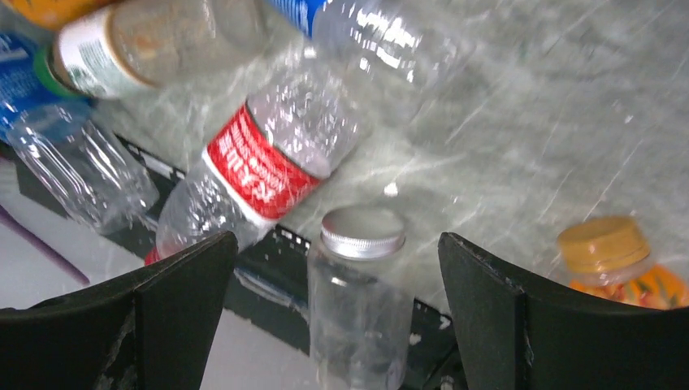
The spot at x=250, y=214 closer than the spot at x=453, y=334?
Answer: Yes.
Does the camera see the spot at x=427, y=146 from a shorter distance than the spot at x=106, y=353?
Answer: No.
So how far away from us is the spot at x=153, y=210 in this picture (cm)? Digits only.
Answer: 32.2
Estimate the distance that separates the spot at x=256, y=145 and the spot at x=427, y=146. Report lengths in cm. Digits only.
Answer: 10.8
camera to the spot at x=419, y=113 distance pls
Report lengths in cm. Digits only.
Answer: 22.3
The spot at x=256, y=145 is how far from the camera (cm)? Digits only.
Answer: 20.7
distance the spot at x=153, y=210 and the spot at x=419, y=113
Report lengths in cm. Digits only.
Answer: 25.4
